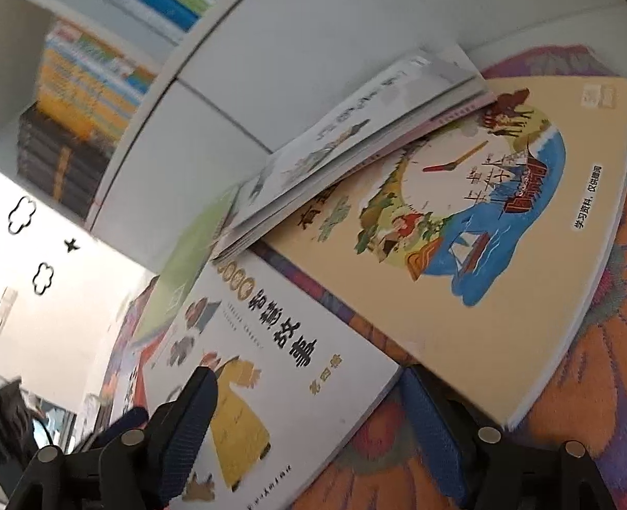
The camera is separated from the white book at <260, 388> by 16 cm.
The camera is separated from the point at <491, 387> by 8 cm.
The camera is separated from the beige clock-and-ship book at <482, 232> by 11 cm.
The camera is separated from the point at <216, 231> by 37 cm.
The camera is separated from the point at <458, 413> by 7 cm.
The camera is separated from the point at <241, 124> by 36 cm.
